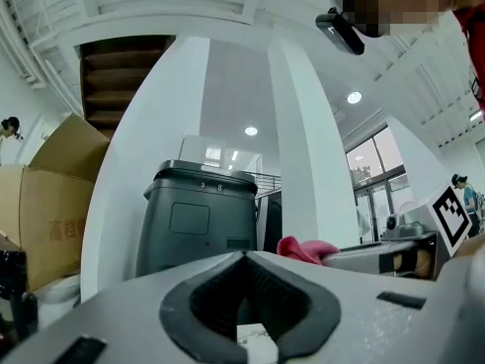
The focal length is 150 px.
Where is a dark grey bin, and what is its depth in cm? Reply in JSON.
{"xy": [199, 219], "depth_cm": 60.0}
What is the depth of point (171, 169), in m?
0.600
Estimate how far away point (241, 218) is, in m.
0.686
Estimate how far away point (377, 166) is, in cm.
433.5
